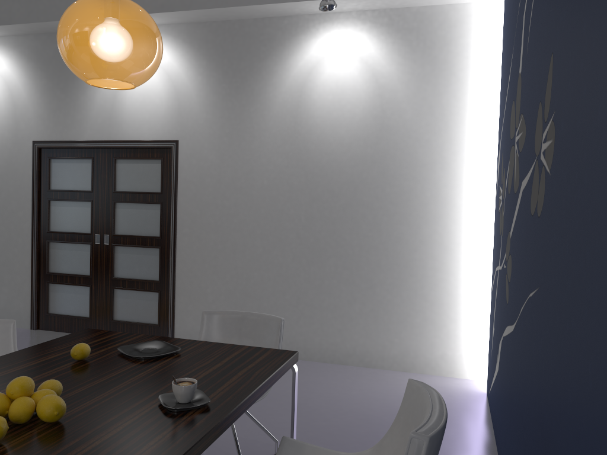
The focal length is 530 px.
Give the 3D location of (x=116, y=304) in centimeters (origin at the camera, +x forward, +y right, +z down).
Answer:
(550, -196, 80)

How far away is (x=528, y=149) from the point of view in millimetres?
2368

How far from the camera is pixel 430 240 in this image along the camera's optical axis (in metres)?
4.57

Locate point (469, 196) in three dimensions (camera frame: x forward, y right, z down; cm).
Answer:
(447, 141, -26)

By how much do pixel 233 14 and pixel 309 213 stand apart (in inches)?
77.8

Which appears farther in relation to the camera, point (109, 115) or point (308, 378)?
point (109, 115)

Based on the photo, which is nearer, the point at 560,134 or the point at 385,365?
the point at 560,134

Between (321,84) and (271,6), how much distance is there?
802 millimetres

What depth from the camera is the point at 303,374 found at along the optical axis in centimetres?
451

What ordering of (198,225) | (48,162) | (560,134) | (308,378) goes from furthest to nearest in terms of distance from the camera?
(48,162) → (198,225) → (308,378) → (560,134)

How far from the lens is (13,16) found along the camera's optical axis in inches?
211

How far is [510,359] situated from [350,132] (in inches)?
103

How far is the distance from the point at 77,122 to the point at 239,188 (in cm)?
197

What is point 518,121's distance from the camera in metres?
2.81

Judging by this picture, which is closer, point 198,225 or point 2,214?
point 198,225

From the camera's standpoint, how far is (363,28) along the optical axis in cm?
468

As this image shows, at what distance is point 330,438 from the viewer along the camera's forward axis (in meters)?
3.28

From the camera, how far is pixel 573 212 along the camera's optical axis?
4.68 feet

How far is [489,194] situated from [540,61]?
2428 millimetres

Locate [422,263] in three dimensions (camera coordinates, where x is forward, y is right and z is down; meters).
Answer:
(4.60, 1.04, 0.31)

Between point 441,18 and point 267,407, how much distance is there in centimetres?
347

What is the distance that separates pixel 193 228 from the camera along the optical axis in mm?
5193

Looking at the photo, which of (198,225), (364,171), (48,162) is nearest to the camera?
(364,171)
